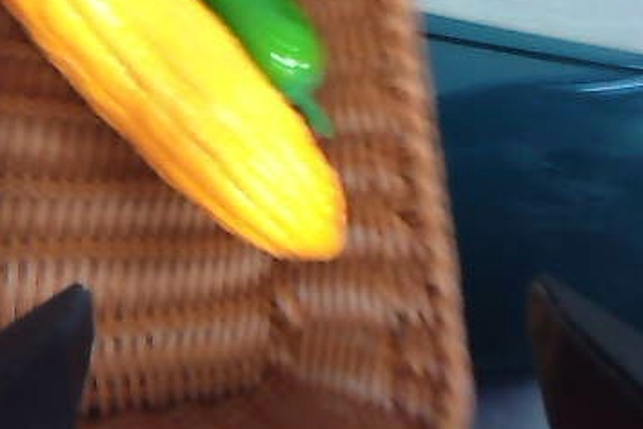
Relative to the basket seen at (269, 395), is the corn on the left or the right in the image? left
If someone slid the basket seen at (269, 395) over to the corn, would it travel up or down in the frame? up
